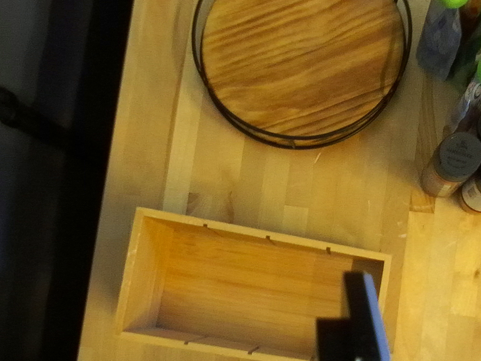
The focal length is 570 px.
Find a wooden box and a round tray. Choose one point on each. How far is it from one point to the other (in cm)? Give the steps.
Wooden box: at (232, 285), depth ≈ 63.9 cm
Round tray: at (301, 29), depth ≈ 64.2 cm
Gap in the image plane ≈ 29.9 cm
Depth gap = 64.2 - 63.9 = 0.3 cm
Straight-line distance = √(gap in the image plane² + depth gap²) = √(29.9² + 0.3²) = 29.9 cm
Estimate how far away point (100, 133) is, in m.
0.954
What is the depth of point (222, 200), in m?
0.657
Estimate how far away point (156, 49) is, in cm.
68.0
